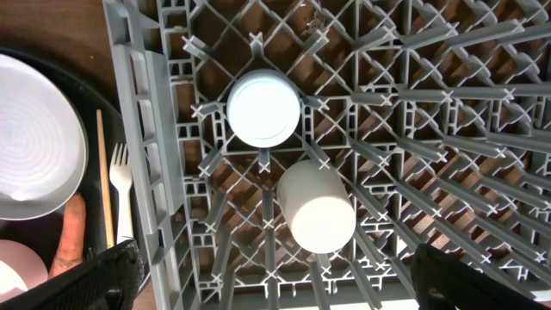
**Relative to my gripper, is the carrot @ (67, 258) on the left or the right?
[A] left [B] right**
A

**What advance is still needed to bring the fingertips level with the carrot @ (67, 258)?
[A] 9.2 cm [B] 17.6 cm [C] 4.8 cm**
B

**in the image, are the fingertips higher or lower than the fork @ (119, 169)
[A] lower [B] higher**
A

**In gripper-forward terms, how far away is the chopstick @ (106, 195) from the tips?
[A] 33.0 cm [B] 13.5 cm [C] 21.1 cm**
C

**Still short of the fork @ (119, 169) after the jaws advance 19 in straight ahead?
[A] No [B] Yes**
A

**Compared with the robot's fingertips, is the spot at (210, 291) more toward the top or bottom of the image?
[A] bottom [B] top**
A

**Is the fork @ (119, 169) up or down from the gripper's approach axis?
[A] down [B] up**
A

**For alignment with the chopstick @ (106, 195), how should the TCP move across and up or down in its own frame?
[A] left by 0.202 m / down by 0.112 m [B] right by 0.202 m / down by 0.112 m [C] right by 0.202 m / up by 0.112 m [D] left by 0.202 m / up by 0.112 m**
A

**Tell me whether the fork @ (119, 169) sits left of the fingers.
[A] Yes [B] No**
A

